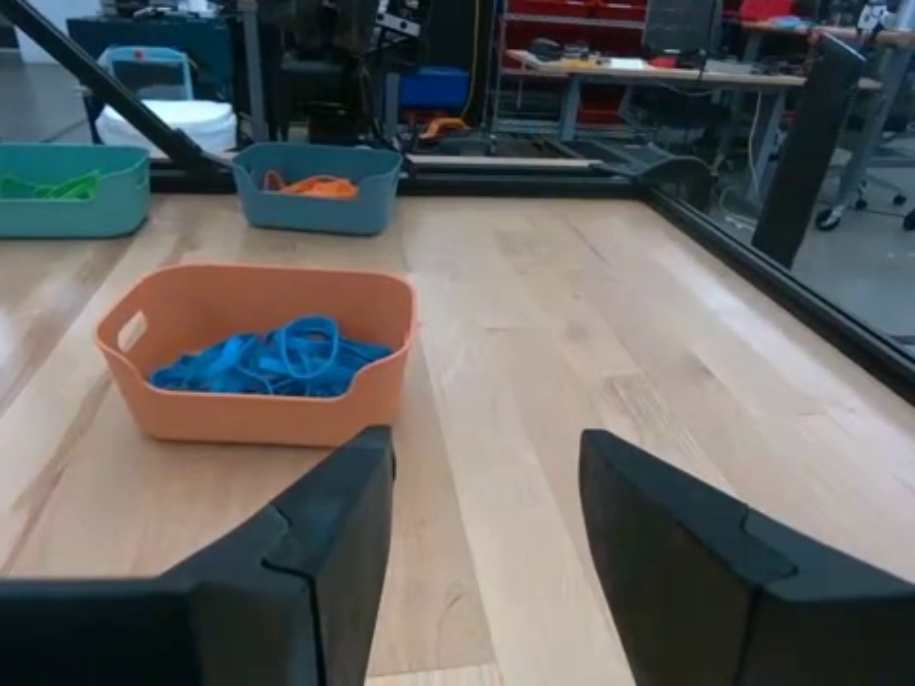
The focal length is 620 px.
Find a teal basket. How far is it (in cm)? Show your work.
Location: (357, 218)
Edge pixels: (235, 182), (395, 194)
Size in pixels = √((395 − 235)² + (194 − 182)²) = 160 px
Physical size ≈ 14.8 cm
Depth = focal length × physical size ÷ size in pixels = 620 × 14.8 ÷ 160 = 57.4 cm
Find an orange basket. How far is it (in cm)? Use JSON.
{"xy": [195, 303], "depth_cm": 36.8}
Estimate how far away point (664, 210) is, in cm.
68.8
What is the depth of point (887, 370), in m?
0.404
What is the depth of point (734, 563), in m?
0.063
